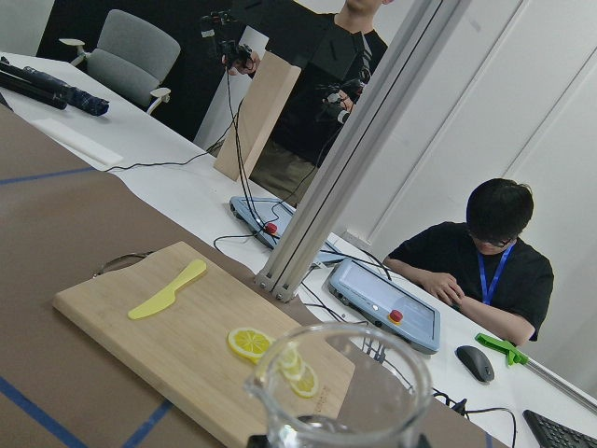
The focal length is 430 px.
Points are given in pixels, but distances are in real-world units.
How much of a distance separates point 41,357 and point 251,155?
39.98 inches

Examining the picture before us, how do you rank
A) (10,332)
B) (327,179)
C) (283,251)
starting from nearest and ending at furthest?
1. (10,332)
2. (327,179)
3. (283,251)

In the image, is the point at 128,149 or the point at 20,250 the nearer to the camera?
the point at 20,250

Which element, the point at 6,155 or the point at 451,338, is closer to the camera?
the point at 6,155

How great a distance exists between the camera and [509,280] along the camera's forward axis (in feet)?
4.914

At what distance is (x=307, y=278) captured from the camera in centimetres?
104.6

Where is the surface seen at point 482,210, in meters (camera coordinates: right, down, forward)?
(0.601, -0.040, 1.415)

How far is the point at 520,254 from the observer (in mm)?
1519

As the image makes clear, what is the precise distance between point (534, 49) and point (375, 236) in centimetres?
127.3

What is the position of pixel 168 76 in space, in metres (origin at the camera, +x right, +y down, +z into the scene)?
(-0.783, -0.874, 2.574)

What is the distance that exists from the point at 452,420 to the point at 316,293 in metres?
0.418

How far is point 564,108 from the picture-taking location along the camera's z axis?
217.4 centimetres

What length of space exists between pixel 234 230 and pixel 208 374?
0.626m

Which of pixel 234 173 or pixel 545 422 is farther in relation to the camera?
pixel 234 173

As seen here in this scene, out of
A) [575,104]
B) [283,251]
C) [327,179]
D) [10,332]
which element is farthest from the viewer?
[575,104]

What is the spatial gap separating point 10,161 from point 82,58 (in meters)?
2.048

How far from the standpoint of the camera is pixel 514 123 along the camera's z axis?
7.398 ft

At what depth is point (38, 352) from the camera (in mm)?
419

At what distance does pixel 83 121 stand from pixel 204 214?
467mm

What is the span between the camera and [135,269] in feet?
1.862

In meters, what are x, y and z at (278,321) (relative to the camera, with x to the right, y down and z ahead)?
(-0.031, 0.143, 0.622)

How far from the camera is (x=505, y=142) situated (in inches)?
90.17

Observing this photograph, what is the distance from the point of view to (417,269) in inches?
61.90
